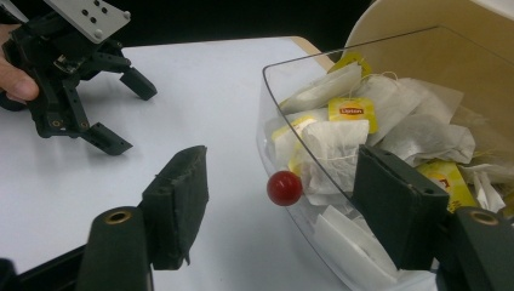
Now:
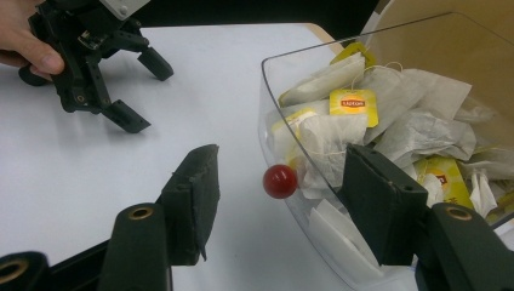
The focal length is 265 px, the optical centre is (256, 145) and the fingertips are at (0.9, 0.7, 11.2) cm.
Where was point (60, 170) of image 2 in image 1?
[37, 198]
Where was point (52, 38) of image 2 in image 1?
[26, 64]
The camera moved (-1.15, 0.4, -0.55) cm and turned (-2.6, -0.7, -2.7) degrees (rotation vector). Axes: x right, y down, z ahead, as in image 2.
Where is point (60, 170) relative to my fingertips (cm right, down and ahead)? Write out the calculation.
Match in image 1: (37, 198)
Lens distortion: small
Corrected for the turn = (37, 198) rotated by (2.6, 0.7, 2.7) degrees = (42, 175)
Shift in x = 42 − 60 = -18 px
Pixels from centre = 42 − 256 = -214 px
Depth = (focal length × move right − pixels from centre × move ahead) / shift = (265 × (-1.15) − (-214) × (-0.55)) / (-18) = (-304.75 − 117.7) / (-18) = -422.45 / (-18) = 23.5 cm
Right of the camera ≈ -17.7 cm
Down from the camera ≈ 2.3 cm
Offset = (right, down, depth) − fingertips = (-17.7, 2.3, 23.5) − (0.9, 0.7, 11.2) = (-18.6, 1.6, 12.3) cm
Between the fingers? no
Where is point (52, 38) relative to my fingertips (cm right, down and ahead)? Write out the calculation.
Match in image 1: (26, 64)
Lens distortion: small
Corrected for the turn = (26, 64) rotated by (2.6, 0.7, 2.7) degrees = (32, 41)
Shift in x = 32 − 52 = -20 px
Pixels from centre = 32 − 256 = -224 px
Depth = (focal length × move right − pixels from centre × move ahead) / shift = (265 × (-1.15) − (-224) × (-0.55)) / (-20) = (-304.75 − 123.2) / (-20) = -427.95 / (-20) = 21.4 cm
Right of the camera ≈ -16.7 cm
Down from the camera ≈ -8.8 cm
Offset = (right, down, depth) − fingertips = (-16.7, -8.8, 21.4) − (0.9, 0.7, 11.2) = (-17.6, -9.5, 10.2) cm
Between the fingers? no
